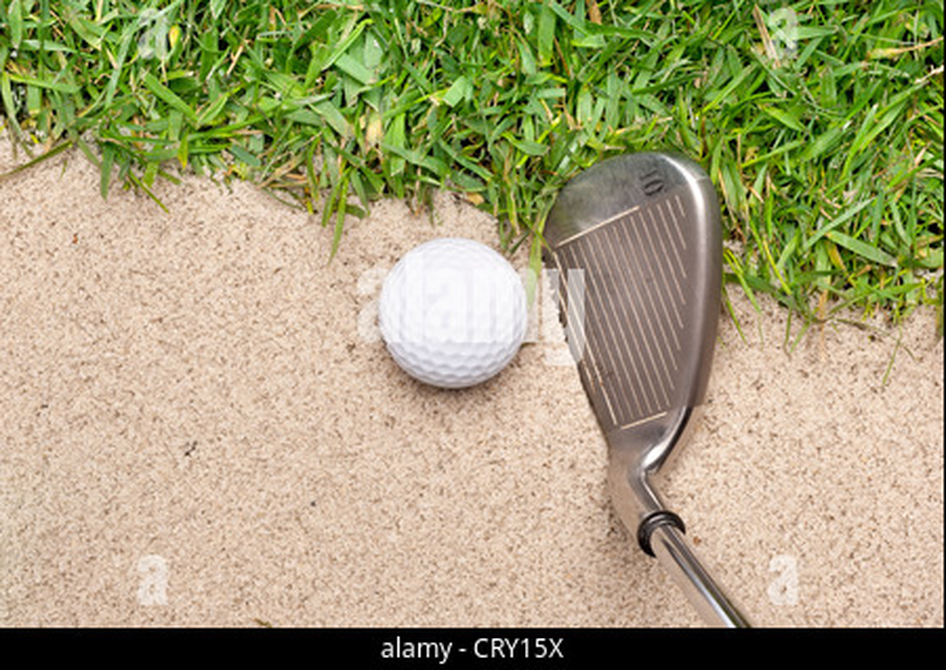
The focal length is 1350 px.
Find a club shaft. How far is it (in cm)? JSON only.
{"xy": [694, 578], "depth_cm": 36.9}
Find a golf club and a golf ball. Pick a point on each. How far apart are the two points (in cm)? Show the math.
Golf club: at (646, 335), depth ≈ 40.0 cm
Golf ball: at (453, 313), depth ≈ 38.9 cm
Gap across the image ≈ 5.7 cm
Depth gap = 40.0 - 38.9 = 1.1 cm
Distance = √(gap across the image² + depth gap²) = √(5.7² + 1.1²) = 5.8 cm
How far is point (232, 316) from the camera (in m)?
0.415
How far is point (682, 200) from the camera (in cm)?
39.8
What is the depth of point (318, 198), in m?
0.419
